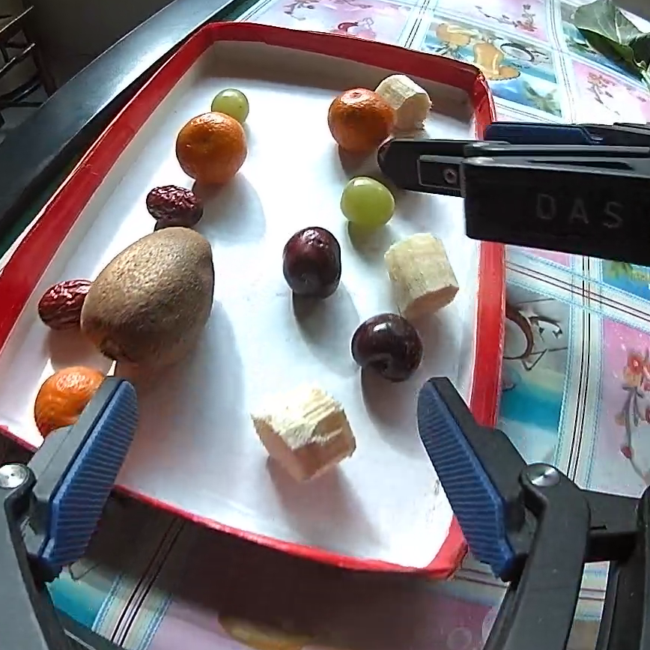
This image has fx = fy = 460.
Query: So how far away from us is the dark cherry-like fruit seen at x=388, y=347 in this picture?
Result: 16.4 cm
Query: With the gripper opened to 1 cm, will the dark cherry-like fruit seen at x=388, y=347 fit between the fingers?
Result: no
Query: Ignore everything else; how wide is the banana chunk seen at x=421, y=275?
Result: 2.6 cm
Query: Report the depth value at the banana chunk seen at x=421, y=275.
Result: 18.0 cm
